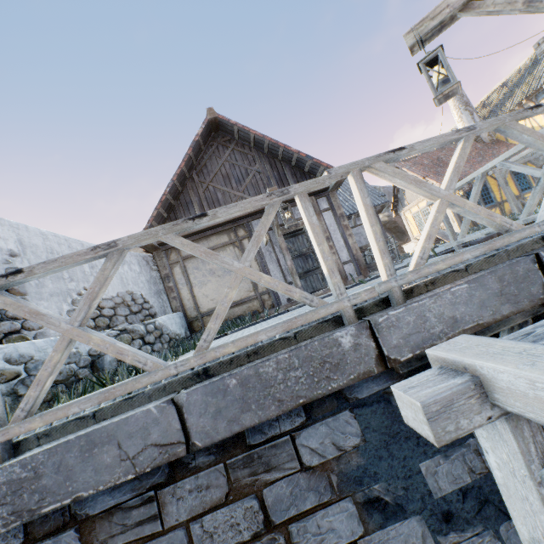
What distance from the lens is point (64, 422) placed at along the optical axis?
1864 mm

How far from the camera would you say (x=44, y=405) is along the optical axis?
127 inches

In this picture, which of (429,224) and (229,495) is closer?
(229,495)

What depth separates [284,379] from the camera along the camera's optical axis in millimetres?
1853

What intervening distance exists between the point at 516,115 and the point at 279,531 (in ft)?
12.2

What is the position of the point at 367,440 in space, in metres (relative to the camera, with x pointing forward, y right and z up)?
(1.96, 0.69, -1.22)

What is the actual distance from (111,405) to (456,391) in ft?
6.87

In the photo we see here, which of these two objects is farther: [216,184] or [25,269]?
[216,184]

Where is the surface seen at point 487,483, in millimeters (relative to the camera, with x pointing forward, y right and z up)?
(1890, 1497, -1467)

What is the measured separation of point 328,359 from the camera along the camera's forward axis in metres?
1.89

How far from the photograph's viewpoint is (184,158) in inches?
294

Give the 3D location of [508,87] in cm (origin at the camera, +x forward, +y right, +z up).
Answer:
(1722, 1499, 1165)

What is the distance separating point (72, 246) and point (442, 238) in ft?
54.0

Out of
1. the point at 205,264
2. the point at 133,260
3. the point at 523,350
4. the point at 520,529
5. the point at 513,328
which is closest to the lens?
the point at 523,350

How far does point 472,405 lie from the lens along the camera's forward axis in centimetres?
119

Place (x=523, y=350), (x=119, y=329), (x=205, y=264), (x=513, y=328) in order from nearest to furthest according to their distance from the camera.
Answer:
(x=523, y=350) < (x=513, y=328) < (x=119, y=329) < (x=205, y=264)

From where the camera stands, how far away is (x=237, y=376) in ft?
6.02

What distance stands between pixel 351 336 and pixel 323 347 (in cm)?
22

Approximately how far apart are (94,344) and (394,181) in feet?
8.45

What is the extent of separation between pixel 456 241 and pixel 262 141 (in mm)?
5660

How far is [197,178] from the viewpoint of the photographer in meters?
8.06

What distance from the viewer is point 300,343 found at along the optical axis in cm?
201

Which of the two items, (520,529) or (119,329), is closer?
(520,529)
